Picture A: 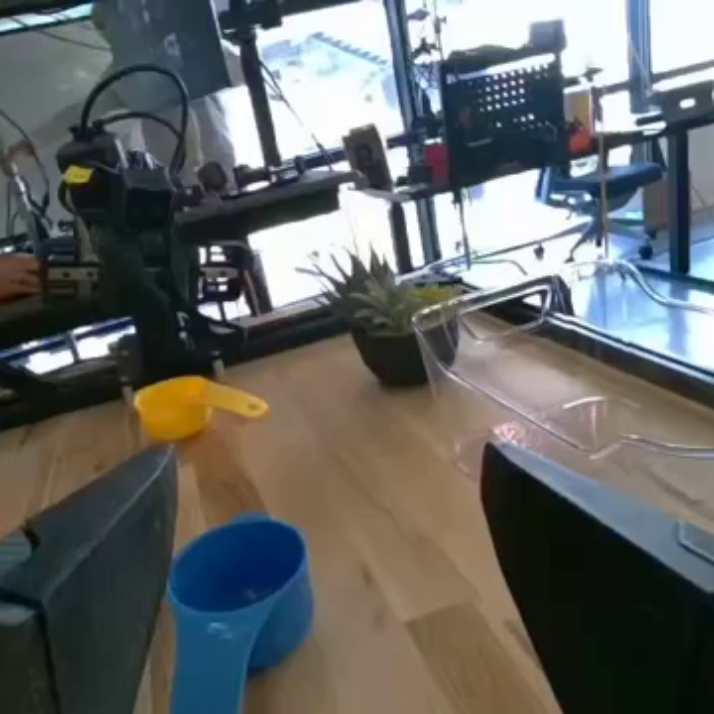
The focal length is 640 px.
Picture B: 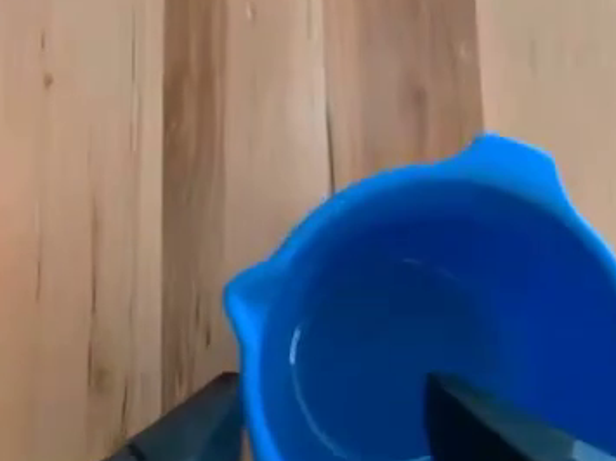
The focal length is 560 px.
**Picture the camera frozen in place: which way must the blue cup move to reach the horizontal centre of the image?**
left

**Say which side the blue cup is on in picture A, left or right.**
left

